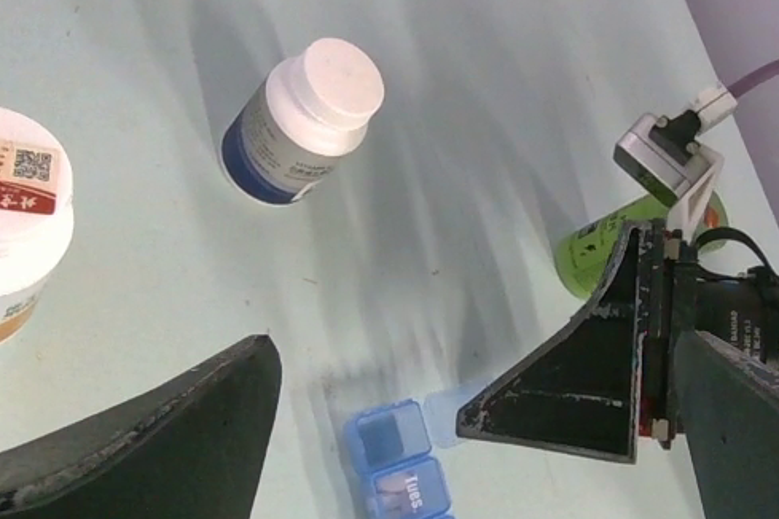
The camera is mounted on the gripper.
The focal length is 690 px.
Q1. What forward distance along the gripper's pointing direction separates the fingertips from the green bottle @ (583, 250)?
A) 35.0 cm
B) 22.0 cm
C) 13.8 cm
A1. B)

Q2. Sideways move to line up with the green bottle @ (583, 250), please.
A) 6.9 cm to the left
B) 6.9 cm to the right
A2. B)

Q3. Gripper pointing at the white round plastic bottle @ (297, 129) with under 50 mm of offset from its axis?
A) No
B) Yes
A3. A)

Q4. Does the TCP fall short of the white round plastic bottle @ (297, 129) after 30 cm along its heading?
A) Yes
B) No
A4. B)

